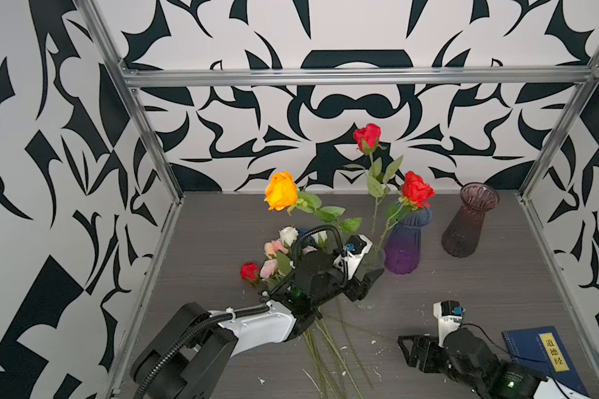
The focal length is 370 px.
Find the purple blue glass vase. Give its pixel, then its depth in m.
(401, 248), 1.072 m
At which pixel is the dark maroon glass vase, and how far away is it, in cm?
(462, 235), 101.7 cm
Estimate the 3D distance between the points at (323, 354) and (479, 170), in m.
0.786
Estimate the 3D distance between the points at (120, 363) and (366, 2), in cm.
105.5
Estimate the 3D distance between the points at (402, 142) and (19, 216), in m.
0.946
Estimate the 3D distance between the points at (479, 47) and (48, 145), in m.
0.993
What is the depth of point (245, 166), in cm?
120.9
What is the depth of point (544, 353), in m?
0.879
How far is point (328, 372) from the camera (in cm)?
86.6
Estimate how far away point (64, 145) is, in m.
0.772
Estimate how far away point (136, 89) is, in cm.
98.2
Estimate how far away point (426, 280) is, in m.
1.038
